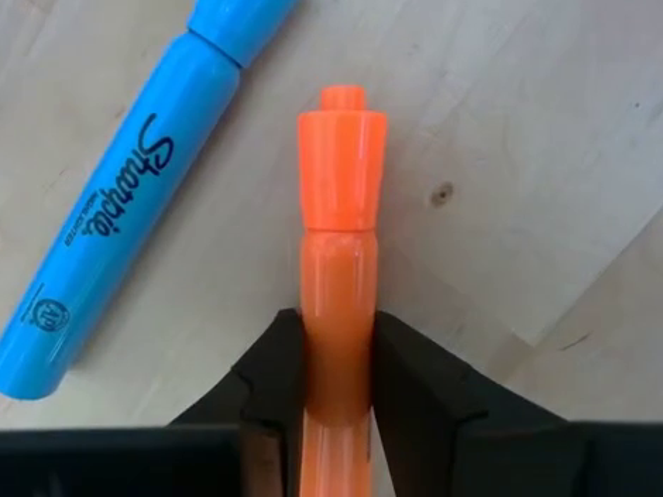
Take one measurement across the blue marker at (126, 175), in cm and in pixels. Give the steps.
Actual span ≈ 1.5 cm
Endpoints: (100, 159), (168, 201)
Span in the image = √((168 - 100)² + (201 - 159)²) = 80 px
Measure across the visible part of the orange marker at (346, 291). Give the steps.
Actual span ≈ 1.4 cm
Endpoints: (301, 291), (374, 291)
Span in the image = 374 - 301 = 73 px
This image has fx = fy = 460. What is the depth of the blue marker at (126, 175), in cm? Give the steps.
Depth = focal length · actual span / span in the image = 460 · 1.5 / 80 = 8.6 cm
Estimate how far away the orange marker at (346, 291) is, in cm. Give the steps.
Depth = focal length · actual span / span in the image = 460 · 1.4 / 73 = 8.8 cm
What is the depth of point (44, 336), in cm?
9.5
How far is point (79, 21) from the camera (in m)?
0.091
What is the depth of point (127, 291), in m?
0.101
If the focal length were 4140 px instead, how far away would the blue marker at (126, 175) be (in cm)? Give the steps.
Depth = focal length · actual span / span in the image = 4140 · 1.5 / 80 = 77.6 cm
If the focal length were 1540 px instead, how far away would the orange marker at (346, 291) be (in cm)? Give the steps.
Depth = focal length · actual span / span in the image = 1540 · 1.4 / 73 = 29.5 cm
